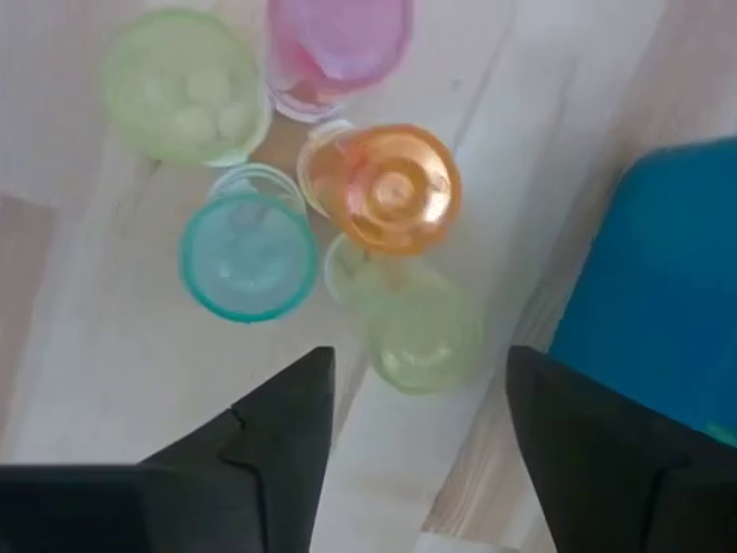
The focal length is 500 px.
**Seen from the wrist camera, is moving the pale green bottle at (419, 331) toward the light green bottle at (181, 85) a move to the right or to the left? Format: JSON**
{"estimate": "left"}

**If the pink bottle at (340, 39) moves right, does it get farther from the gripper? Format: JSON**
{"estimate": false}

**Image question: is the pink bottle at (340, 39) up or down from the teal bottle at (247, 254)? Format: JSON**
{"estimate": "up"}

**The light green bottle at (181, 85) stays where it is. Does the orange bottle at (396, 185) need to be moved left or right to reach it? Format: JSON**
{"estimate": "left"}

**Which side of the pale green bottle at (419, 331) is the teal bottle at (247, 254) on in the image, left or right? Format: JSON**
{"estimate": "left"}

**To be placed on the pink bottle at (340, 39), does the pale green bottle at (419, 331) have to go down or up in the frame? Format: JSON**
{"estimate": "up"}

